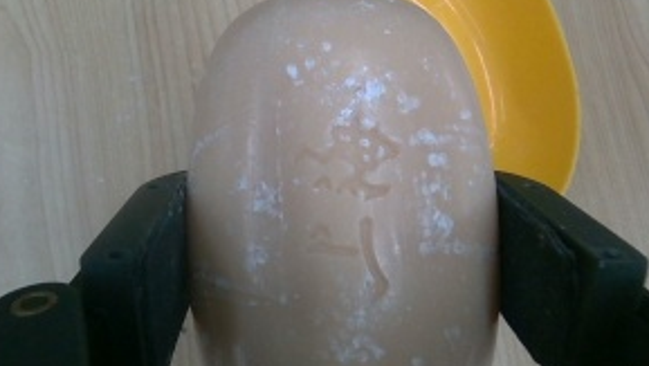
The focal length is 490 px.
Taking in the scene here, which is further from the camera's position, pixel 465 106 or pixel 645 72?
pixel 645 72

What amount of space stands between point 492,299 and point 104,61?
181mm

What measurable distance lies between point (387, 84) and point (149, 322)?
52 millimetres

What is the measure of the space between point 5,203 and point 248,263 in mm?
159

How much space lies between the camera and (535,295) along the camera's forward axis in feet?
0.26

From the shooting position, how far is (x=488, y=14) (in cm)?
18.0

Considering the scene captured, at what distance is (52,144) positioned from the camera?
0.19 meters

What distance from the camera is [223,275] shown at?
0.259 feet

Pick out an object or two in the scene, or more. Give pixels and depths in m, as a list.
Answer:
- pale soap bar (342, 239): 0.076 m

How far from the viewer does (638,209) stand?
21.7 cm

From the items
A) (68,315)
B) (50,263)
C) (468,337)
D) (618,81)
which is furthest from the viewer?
(618,81)

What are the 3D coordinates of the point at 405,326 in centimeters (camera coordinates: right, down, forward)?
(1.2, 2.2, 7.7)

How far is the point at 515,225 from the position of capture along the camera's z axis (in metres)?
0.09

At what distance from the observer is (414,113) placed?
0.266ft

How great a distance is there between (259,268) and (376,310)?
0.02m

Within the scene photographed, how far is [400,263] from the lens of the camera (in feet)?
0.25

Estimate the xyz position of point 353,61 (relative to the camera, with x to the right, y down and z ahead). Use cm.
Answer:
(0.5, -2.0, 8.1)

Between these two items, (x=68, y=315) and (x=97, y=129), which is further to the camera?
(x=97, y=129)
